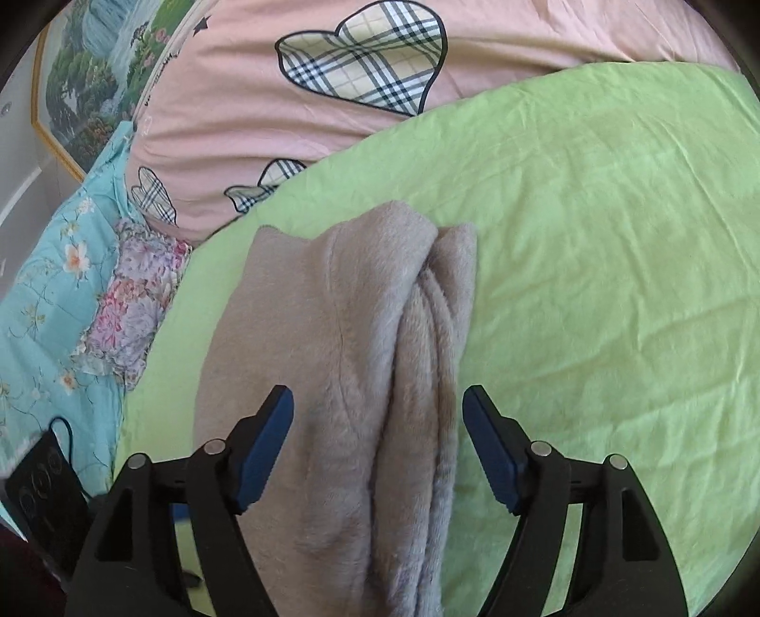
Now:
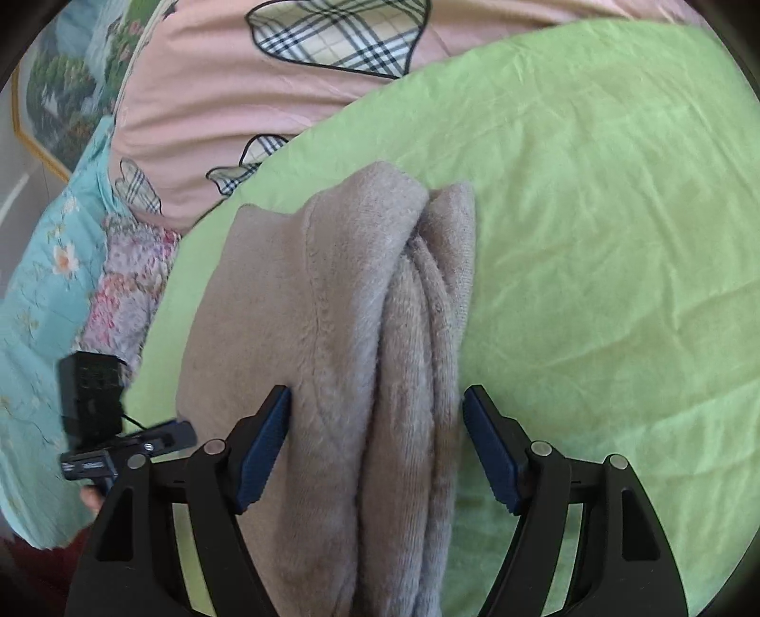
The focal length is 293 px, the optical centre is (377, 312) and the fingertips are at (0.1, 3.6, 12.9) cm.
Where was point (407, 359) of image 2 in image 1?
[417, 367]
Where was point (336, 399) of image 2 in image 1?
[359, 398]
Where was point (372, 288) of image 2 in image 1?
[390, 311]
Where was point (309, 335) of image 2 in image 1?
[335, 349]
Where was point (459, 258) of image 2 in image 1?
[461, 289]
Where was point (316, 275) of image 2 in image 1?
[340, 299]
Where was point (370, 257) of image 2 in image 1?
[389, 286]
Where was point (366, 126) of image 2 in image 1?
[382, 161]
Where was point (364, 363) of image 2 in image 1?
[382, 370]
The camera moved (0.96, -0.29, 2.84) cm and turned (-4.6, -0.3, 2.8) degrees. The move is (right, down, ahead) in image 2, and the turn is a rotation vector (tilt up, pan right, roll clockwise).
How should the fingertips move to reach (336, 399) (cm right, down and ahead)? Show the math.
Match in image 1: (359, 398)
Lens distortion: small
With the camera's turn undone = (359, 398) rotated by (4.6, 0.3, -2.8) degrees = (364, 374)
Disparity in x = 364 − 336 = 28 px
Pixels from centre = 364 − 377 = -13 px
Depth = (focal length × move right − pixels from centre × move ahead) / disparity = (293 × 0.96 − (-13) × 2.84) / 28 = (281.28 − (-36.92)) / 28 = 318.2 / 28 = 11.4 cm
Right of the camera ≈ -1.7 cm
Down from the camera ≈ 3.5 cm
Offset = (right, down, depth) − fingertips = (-1.7, 3.5, 11.4) − (0.1, 3.6, 12.9) = (-1.8, -0.1, -1.5) cm
Between the fingers? yes
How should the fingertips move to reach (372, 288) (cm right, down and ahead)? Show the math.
Match in image 1: (390, 311)
Lens distortion: small
With the camera's turn undone = (390, 311) rotated by (4.6, 0.3, -2.8) degrees = (391, 287)
Disparity in x = 391 − 372 = 19 px
Pixels from centre = 391 − 377 = 14 px
Depth = (focal length × move right − pixels from centre × move ahead) / disparity = (293 × 0.96 − 14 × 2.84) / 19 = (281.28 − 39.76) / 19 = 241.52 / 19 = 12.7 cm
Right of the camera = (x − centre x) × depth / focal length = (372 − 377) × 12.7 / 293 = -0.2 cm
Down from the camera = (y − centre y) × depth / focal length = (288 − 312) × 12.7 / 293 = -1.0 cm
Offset = (right, down, depth) − fingertips = (-0.2, -1.0, 12.7) − (0.1, 3.6, 12.9) = (-0.3, -4.6, -0.2) cm
Between the fingers? no
